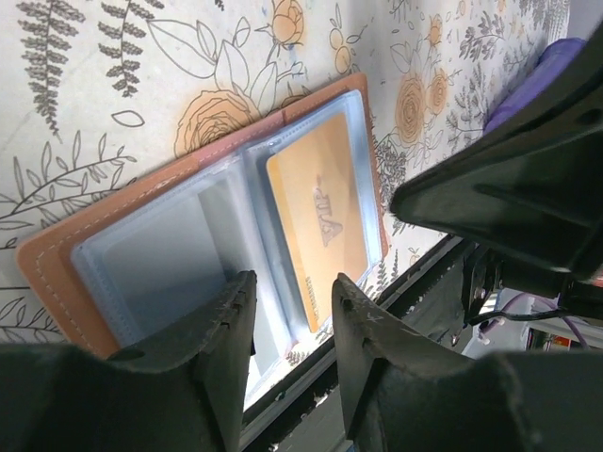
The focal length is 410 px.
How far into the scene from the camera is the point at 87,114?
4.15 inches

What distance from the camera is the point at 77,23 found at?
10.0cm

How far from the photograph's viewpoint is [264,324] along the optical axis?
0.532ft

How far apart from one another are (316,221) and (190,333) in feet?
0.308

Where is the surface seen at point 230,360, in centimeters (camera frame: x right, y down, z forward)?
(-1.6, 3.1, 9.2)

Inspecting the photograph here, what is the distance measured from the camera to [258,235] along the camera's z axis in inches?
5.98

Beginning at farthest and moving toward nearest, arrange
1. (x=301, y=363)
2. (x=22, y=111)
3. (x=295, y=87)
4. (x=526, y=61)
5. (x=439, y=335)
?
(x=526, y=61), (x=439, y=335), (x=301, y=363), (x=295, y=87), (x=22, y=111)

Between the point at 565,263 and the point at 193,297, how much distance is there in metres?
0.154

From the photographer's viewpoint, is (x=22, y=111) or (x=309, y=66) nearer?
(x=22, y=111)

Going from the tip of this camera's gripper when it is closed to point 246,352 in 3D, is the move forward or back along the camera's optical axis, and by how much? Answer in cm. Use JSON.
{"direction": "back", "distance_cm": 2.9}

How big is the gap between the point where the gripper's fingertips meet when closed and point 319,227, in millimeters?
34

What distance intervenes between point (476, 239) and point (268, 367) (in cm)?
10.8

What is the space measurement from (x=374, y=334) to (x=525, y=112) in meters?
0.136

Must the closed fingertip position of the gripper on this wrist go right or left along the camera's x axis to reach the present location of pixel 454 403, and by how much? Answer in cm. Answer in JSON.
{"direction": "right", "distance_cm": 1.9}

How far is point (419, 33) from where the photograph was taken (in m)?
0.238

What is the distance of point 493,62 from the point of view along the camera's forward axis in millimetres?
350

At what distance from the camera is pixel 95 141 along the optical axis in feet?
0.355

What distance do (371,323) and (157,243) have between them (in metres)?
0.068

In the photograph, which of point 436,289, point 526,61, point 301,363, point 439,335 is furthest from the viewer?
point 526,61

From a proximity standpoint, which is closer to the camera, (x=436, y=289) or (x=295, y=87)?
(x=295, y=87)

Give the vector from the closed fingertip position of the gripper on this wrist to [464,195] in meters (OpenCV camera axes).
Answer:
(0.073, -0.033, 0.024)

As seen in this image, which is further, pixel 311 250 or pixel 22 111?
pixel 311 250

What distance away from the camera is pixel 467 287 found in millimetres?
387

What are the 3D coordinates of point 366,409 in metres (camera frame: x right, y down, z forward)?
(0.011, 0.032, 0.071)

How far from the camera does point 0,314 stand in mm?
97

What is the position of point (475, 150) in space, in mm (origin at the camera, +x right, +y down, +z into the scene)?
(73, -32, 170)

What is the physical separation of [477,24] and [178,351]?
32.9 centimetres
